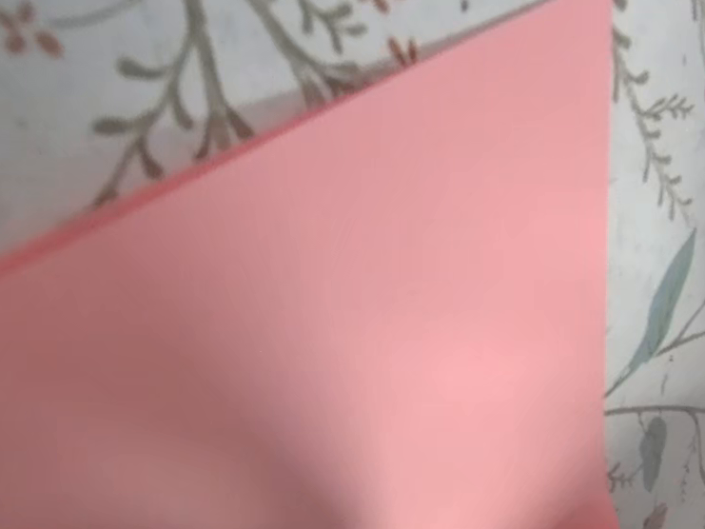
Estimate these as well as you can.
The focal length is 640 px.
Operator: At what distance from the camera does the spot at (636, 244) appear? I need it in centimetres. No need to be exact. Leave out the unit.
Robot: 12
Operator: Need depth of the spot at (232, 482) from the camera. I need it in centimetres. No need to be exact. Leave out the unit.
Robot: 8
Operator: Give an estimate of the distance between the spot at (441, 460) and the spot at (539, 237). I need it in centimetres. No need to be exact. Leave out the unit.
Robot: 4
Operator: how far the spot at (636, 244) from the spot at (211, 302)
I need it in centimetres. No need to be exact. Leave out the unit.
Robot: 8
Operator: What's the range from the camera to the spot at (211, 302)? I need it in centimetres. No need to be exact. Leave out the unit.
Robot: 7
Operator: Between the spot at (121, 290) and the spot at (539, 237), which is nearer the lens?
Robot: spot at (121, 290)
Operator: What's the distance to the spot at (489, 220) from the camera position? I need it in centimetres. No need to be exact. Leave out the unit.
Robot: 9
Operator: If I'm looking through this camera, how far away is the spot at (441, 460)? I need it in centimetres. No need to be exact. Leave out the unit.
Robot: 10
